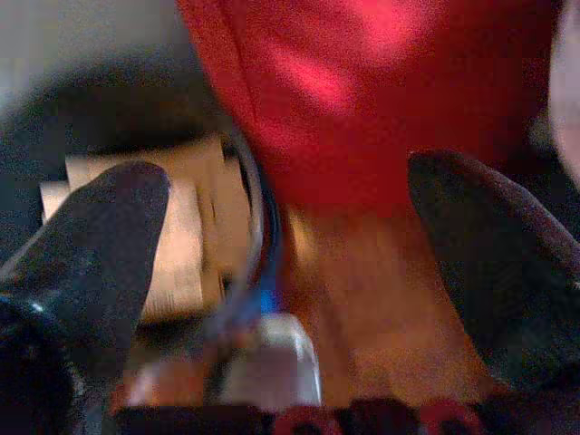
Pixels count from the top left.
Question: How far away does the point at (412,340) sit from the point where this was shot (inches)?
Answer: 21.9 inches.

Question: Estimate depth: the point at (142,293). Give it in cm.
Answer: 8.3 centimeters.

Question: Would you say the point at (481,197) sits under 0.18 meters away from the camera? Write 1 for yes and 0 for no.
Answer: 1

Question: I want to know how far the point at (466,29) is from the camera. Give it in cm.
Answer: 22.6 centimeters.

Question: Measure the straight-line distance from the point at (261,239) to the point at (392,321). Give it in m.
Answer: 0.327 meters.

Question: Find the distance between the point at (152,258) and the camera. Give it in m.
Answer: 0.090 meters.

